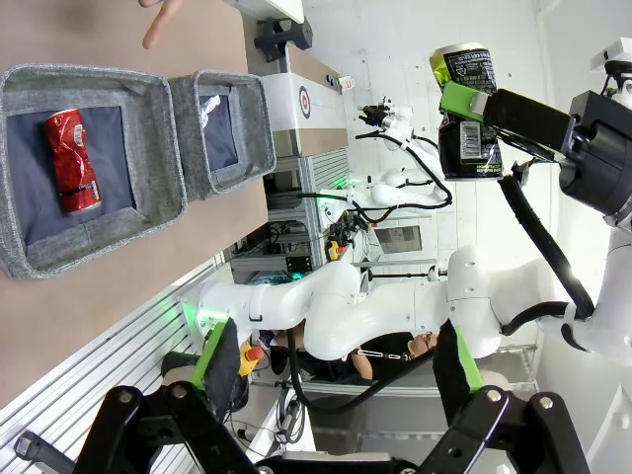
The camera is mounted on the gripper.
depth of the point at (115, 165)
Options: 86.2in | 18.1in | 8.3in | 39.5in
18.1in
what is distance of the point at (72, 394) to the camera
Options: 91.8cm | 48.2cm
48.2cm
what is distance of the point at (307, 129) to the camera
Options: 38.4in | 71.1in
71.1in
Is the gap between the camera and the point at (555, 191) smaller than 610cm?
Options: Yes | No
Yes
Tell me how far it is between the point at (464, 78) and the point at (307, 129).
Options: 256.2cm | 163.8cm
163.8cm
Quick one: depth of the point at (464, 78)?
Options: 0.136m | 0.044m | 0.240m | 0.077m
0.240m
